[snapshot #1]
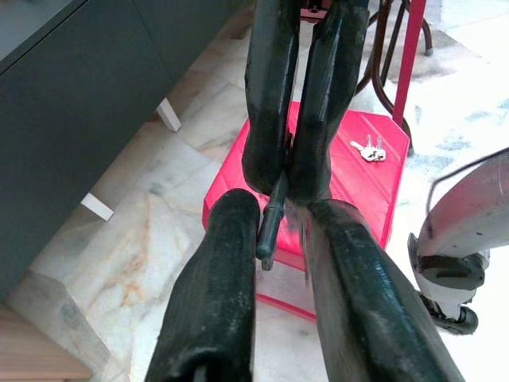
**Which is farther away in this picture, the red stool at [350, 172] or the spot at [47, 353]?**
the spot at [47, 353]

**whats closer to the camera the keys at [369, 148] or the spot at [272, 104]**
the spot at [272, 104]

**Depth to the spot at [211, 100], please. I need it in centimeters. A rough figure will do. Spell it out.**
one hundred twenty-two centimetres

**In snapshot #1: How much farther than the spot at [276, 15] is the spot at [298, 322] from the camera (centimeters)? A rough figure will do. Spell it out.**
sixty-eight centimetres

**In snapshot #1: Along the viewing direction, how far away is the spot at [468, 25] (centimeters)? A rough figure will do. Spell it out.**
one hundred twenty centimetres

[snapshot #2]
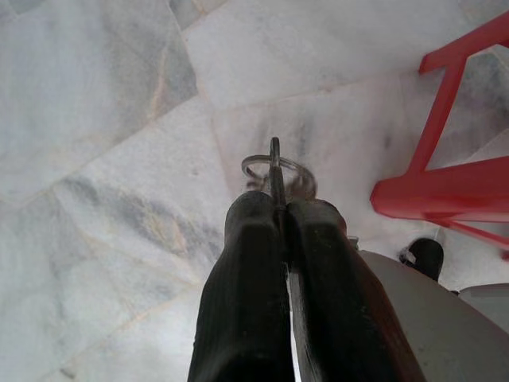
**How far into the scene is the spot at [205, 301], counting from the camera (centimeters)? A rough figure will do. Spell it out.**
seven centimetres

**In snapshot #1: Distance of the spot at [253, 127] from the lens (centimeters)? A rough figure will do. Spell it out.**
ten centimetres

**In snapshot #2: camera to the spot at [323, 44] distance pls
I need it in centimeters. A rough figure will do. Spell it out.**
sixty-four centimetres

